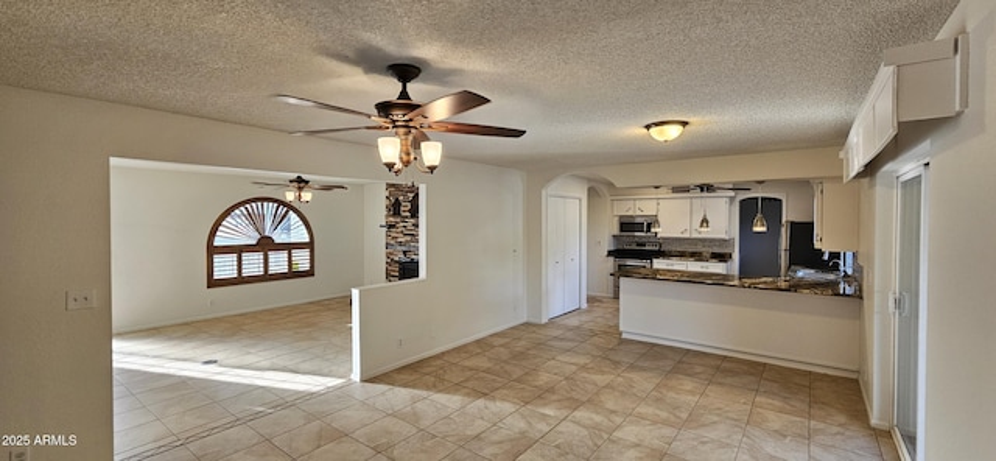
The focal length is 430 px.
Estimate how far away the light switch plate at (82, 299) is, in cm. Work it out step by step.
Edge pixels: (65, 300), (96, 300)
Physical span ~ 19.1 cm
Span in the image = 96 - 65 = 31 px
Distance from the camera = focal length * physical span / span in the image = 430 * 19.1 / 31 = 264.9 cm
